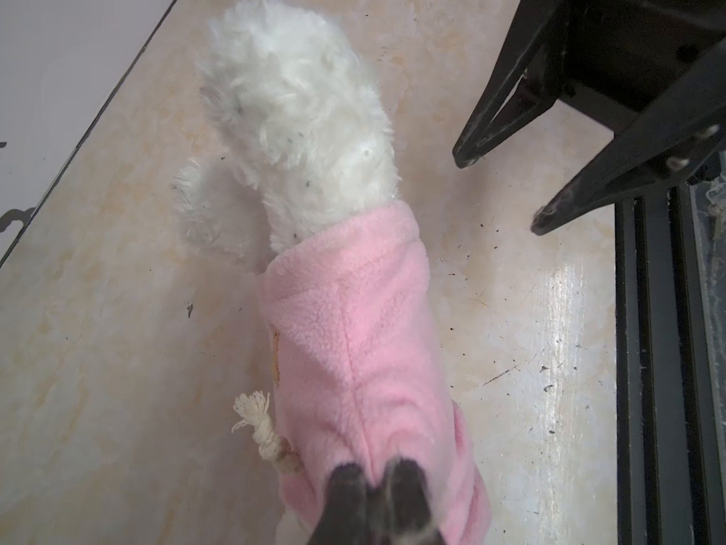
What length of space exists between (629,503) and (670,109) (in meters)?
0.26

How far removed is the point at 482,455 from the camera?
0.25 meters

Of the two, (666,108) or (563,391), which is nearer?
(666,108)

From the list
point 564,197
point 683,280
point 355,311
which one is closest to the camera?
point 355,311

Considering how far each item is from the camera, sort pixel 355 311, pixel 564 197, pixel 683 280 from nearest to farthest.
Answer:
pixel 355 311 → pixel 564 197 → pixel 683 280

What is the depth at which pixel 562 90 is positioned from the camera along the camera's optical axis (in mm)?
166

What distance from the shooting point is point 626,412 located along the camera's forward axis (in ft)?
0.79

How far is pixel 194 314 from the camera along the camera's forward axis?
13.22 inches

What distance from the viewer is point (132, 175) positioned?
42.1 cm

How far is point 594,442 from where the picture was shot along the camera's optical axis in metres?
0.24

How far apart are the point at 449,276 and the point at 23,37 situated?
643 millimetres

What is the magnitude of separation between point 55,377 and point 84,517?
0.14 m

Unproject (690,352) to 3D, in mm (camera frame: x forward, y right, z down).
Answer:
(246, 271, 62)

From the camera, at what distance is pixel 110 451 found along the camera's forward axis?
1.002 feet

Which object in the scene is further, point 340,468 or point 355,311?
point 355,311

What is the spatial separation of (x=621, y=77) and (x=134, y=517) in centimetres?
45.7

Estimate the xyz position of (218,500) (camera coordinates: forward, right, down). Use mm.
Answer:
(274, -124, 183)

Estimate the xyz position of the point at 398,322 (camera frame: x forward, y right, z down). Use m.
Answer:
(0.105, 0.012, 0.016)

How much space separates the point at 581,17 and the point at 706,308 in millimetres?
263

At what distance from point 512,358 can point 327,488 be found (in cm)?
23.7

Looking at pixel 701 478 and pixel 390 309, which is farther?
pixel 701 478

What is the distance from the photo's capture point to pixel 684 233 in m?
0.27

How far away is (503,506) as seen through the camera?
0.24 m
